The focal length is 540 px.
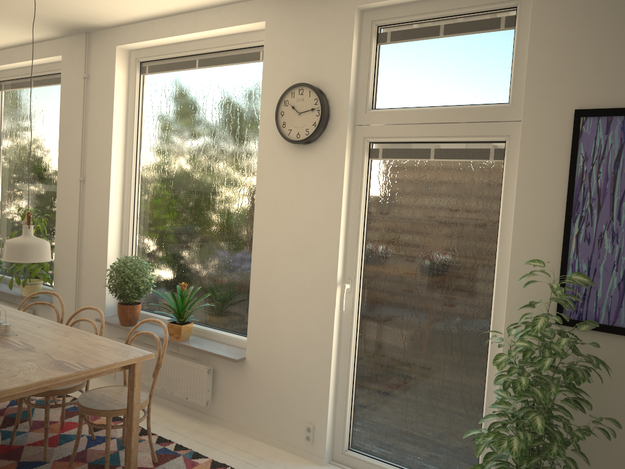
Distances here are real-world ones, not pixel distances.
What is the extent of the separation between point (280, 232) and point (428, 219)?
960mm

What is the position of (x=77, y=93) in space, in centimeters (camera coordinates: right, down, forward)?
(-203, -119, 468)

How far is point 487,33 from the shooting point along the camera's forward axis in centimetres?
284

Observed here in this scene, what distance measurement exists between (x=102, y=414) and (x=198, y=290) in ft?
4.49

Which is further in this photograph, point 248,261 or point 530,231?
point 248,261

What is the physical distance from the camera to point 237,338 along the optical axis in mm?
3875

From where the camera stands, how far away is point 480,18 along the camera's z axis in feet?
9.37

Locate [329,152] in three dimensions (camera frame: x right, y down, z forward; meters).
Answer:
(0.10, -0.47, 3.25)

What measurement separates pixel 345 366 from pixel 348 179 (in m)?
1.13

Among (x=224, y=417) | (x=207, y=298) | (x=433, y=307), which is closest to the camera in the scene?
(x=433, y=307)

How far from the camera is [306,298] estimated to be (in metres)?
3.36

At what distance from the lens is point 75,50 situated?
185 inches

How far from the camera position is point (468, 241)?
2906 mm

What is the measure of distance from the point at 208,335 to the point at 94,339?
44.1 inches

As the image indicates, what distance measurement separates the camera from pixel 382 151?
318 centimetres

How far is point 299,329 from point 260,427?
750 mm

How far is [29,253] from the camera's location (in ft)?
8.56

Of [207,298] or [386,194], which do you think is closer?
[386,194]

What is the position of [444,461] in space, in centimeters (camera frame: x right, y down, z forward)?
(73, 128, 300)

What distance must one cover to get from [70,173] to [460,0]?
3.54 meters

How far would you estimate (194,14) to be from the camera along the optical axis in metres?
3.88

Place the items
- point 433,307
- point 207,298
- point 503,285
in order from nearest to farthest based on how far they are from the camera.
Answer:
point 503,285
point 433,307
point 207,298

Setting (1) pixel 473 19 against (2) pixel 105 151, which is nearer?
(1) pixel 473 19
